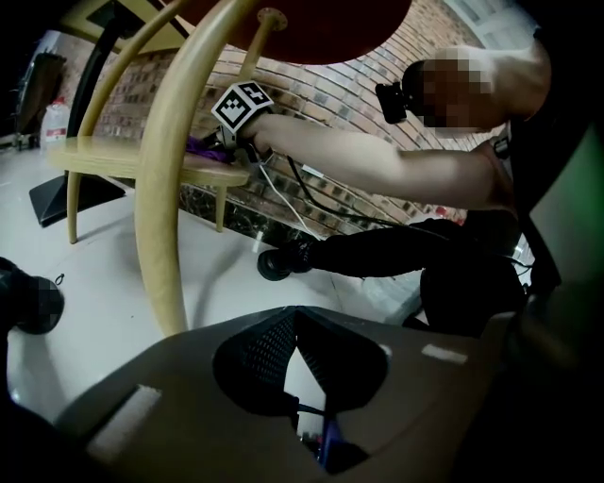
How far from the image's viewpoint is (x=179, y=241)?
1.272ft

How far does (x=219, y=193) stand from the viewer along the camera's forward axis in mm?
432

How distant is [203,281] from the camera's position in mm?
328

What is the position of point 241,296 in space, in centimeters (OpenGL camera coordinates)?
(-15.9, -14.5, -35.5)

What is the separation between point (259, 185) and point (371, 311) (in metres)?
0.700

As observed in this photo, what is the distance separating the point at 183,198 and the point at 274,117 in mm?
554

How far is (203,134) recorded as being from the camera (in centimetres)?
41.4

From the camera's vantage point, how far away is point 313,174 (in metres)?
0.526

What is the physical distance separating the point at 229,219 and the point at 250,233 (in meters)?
0.109

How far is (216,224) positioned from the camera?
1.700ft

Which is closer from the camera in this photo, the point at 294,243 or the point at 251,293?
the point at 251,293

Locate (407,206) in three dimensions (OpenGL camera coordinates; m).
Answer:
(0.532, 0.184, -0.605)

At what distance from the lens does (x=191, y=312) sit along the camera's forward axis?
0.245 m

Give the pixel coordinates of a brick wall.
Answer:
[311,94]

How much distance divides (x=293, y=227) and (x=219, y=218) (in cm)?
30.2

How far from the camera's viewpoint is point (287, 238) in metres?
0.639

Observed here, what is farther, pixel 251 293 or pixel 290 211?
pixel 290 211

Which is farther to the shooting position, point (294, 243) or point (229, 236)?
point (229, 236)

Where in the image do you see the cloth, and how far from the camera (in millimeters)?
(202, 147), 244 millimeters
